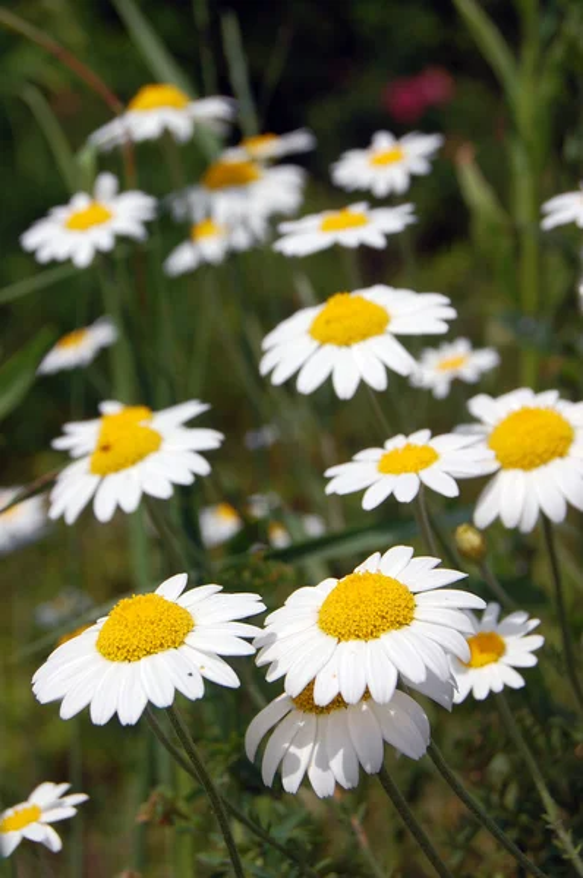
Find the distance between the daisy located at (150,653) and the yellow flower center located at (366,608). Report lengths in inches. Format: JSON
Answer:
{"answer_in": 1.3}
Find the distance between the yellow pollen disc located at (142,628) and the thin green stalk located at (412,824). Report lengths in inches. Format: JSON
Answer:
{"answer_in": 2.0}
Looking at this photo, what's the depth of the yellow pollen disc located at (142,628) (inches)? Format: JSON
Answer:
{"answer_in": 10.5}
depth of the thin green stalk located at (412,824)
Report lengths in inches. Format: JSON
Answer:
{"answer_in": 10.2}
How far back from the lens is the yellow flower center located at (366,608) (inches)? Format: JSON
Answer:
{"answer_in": 10.2}
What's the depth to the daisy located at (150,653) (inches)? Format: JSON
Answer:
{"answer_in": 10.4}
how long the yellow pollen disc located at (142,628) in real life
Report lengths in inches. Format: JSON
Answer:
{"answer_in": 0.6}
